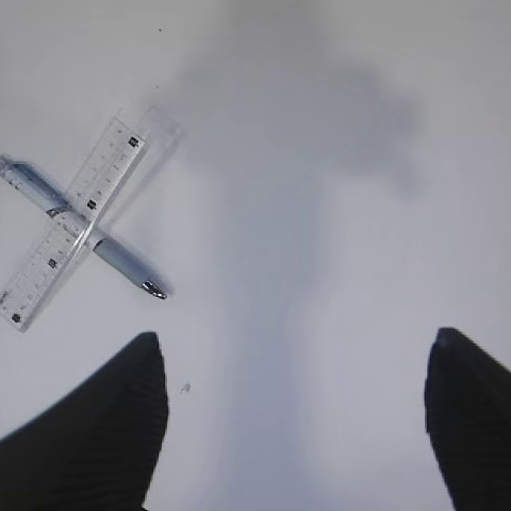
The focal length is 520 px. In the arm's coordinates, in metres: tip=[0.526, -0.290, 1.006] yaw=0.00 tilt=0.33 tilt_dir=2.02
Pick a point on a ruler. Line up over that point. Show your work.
Ruler: pixel (118, 151)
Where the gripper would land: (334, 232)
Error right in the picture ≈ -0.133 m
Error up in the picture ≈ 0.050 m
Picture right, in the arm's axes = (cos(yaw), sin(yaw)) = (cos(0.00), sin(0.00)) = (1.000, 0.000)
Picture up, in the arm's axes = (-sin(yaw), cos(yaw)) = (0.000, 1.000)
Move = error right * picture right + error up * picture up = -0.133 * (1.000, 0.000) + 0.050 * (0.000, 1.000) = (-0.133, 0.050) m
Target = tip + move = (0.526, -0.290) + (-0.133, 0.050) = (0.393, -0.240) m
Length of the move = sqrt((-0.133)^2 + 0.050^2) = 0.142 m
Lined up before moving (within 0.02 m)? 0.142 >= 0.02, so no
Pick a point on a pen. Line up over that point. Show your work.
Pen: pixel (21, 175)
Where the gripper would land: (334, 232)
Error right in the picture ≈ -0.205 m
Error up in the picture ≈ 0.036 m
Picture right, in the arm's axes = (cos(yaw), sin(yaw)) = (cos(0.00), sin(0.00)) = (1.000, 0.000)
Picture up, in the arm's axes = (-sin(yaw), cos(yaw)) = (0.000, 1.000)
Move = error right * picture right + error up * picture up = -0.205 * (1.000, 0.000) + 0.036 * (0.000, 1.000) = (-0.205, 0.036) m
Target = tip + move = (0.526, -0.290) + (-0.205, 0.036) = (0.321, -0.254) m
Length of the move = sqrt((-0.205)^2 + 0.036^2) = 0.208 m
Lined up before moving (within 0.02 m)? 0.208 >= 0.02, so no
